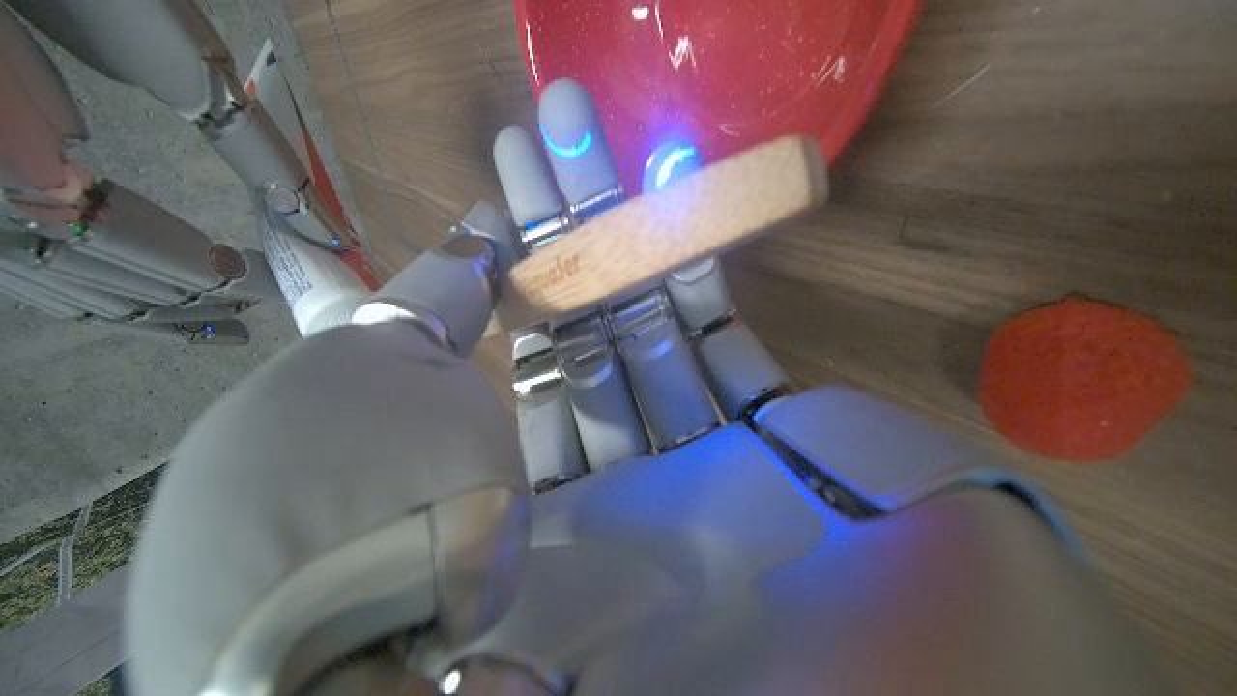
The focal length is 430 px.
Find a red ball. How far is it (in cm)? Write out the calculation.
Position in the image: (1083, 377)
Endpoints: (1063, 460), (1103, 302)
Apparent span = √((1103 - 1063)² + (460 - 302)²) = 163 px
Actual span ≈ 4.3 cm
Depth = focal length × actual span / apparent span = 430 × 4.3 / 163 = 11.3 cm
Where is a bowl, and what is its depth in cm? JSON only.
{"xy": [716, 57], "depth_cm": 18.7}
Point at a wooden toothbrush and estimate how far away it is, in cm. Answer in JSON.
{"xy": [665, 221], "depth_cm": 9.9}
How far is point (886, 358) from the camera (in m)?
0.184
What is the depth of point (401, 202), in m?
0.604
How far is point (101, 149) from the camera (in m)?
0.594
